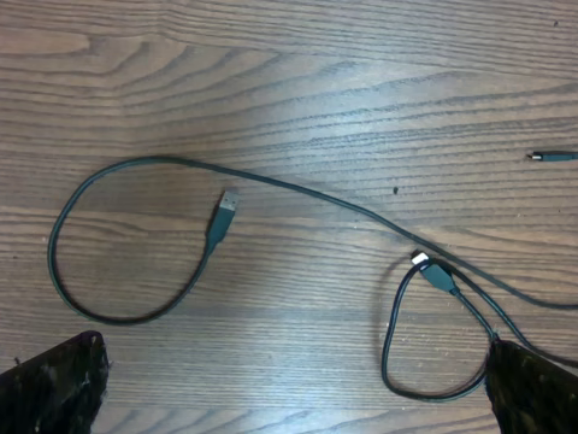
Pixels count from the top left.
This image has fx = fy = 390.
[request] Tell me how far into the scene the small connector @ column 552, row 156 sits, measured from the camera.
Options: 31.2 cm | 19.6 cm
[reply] 31.2 cm
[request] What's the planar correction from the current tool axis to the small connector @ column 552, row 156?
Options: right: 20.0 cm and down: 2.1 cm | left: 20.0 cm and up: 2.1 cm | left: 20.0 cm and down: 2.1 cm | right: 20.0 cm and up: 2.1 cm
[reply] right: 20.0 cm and down: 2.1 cm
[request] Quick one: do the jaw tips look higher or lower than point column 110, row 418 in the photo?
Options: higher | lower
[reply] higher
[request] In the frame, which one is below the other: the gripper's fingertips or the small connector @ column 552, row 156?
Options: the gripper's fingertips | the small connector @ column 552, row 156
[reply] the gripper's fingertips
